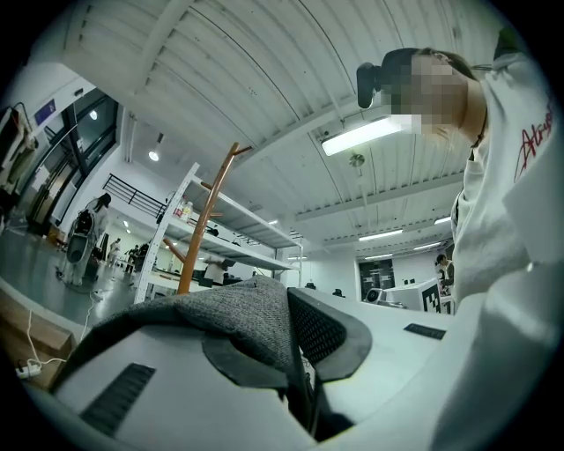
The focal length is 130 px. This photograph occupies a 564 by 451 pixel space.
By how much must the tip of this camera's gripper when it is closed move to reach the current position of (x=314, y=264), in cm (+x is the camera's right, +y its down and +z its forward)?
(134.4, 163.1, 526.6)

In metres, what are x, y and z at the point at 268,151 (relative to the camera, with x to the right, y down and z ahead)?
(-0.178, -0.959, 1.625)

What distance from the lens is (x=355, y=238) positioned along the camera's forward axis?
407.8cm

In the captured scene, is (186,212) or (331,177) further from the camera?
(331,177)

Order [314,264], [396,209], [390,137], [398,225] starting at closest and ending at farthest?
[390,137]
[396,209]
[398,225]
[314,264]

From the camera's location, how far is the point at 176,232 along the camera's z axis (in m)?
1.026

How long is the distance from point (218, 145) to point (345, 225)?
3580 millimetres

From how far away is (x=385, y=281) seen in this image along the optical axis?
4.500 meters

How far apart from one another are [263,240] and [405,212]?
356.3cm

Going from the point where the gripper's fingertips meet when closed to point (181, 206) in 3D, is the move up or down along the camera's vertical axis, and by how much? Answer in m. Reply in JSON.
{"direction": "up", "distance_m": 0.191}

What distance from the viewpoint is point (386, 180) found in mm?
2005

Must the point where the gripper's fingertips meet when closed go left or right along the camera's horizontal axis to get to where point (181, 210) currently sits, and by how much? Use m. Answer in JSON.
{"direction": "left", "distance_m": 0.767}

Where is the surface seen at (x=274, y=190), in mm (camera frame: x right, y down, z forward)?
(-147, -681, 2621)

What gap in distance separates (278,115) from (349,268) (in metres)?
5.127

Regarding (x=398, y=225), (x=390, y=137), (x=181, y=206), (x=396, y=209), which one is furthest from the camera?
(x=398, y=225)

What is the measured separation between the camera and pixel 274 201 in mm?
2936

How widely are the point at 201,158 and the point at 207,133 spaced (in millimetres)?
549

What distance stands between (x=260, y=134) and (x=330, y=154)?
38.33 inches

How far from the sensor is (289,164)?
6.646ft

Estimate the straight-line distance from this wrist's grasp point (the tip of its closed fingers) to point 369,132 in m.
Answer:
1.665

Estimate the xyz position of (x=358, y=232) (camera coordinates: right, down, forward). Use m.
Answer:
(2.459, 0.271, 3.955)

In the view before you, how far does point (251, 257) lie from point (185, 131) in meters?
2.056

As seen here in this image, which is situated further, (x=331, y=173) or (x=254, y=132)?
(x=331, y=173)

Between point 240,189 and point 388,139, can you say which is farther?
point 240,189

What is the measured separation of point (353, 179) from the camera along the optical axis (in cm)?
212.9

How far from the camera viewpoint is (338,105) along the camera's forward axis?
1.064 metres

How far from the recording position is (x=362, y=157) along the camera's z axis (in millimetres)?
1378
